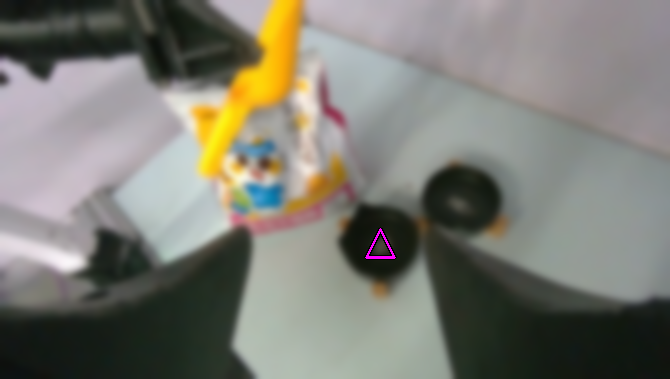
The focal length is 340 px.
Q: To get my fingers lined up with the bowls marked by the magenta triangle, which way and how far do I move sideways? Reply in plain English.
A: 7.5 cm to the right to line up with the bowls marked by the magenta triangle.
